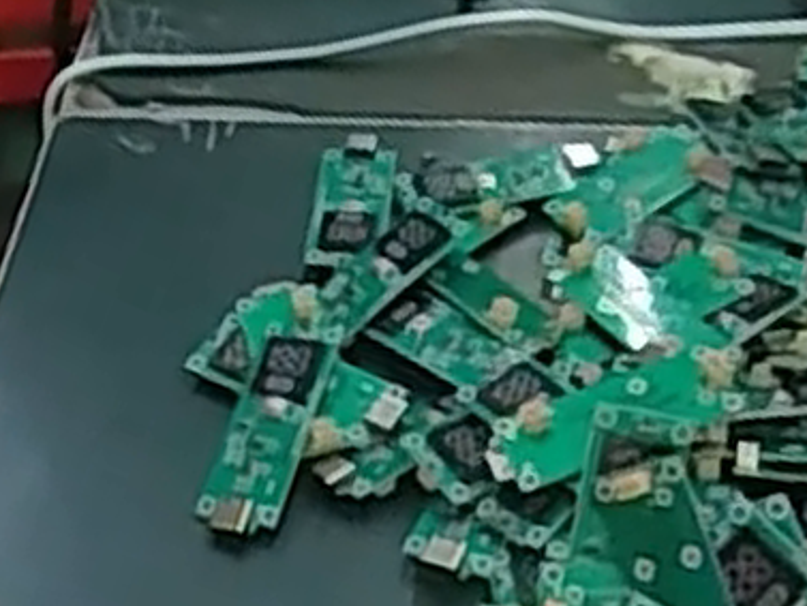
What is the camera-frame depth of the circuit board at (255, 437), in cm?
34.8
